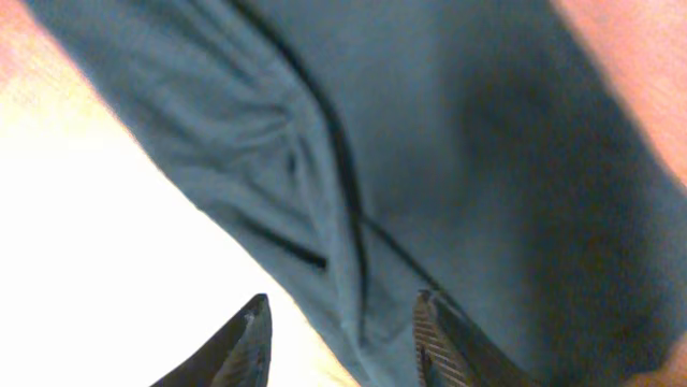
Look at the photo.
In which direction and by how much should the end effector translate sideways to align with the dark garment at column 397, row 138, in cm? Answer: right 3.4
What is the distance between the camera and the dark garment at column 397, row 138, in cm? Answer: 21.1
My camera shows the dark garment at column 397, row 138; should I move up or down in this frame to point straight at it? Answer: up
